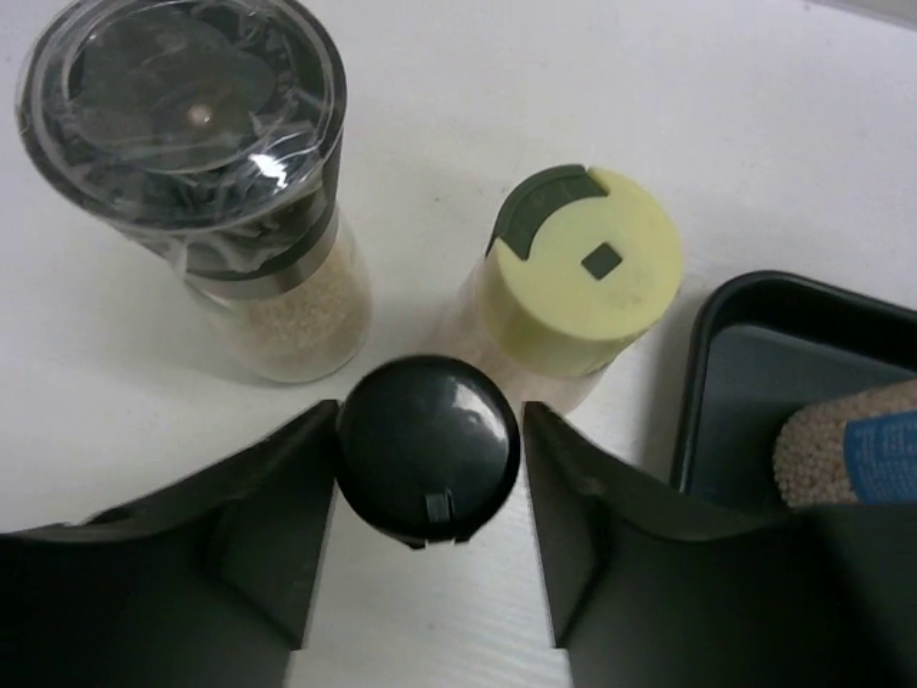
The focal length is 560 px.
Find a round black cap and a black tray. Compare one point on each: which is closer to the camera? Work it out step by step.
Round black cap: at (427, 430), depth ≈ 12.1 cm
Black tray: at (784, 343), depth ≈ 25.0 cm
Comparison: 12.1 < 25.0
Answer: round black cap
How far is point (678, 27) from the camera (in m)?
0.298
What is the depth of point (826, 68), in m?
0.299
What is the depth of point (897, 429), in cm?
17.4
